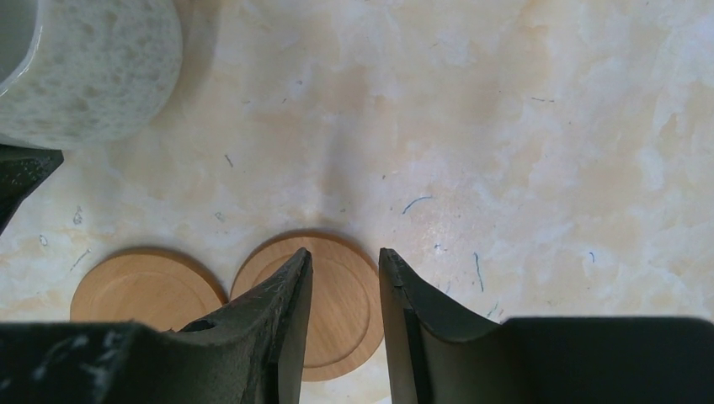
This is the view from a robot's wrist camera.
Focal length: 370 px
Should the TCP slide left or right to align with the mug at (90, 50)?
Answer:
Left.
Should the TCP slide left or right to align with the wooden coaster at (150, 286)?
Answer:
Left.
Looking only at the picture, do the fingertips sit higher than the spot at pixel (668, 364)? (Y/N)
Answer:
Y.
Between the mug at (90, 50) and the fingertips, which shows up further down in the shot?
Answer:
The fingertips.
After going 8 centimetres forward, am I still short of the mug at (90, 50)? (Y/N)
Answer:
N.
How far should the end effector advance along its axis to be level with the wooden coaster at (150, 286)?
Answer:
About 1.5 centimetres.
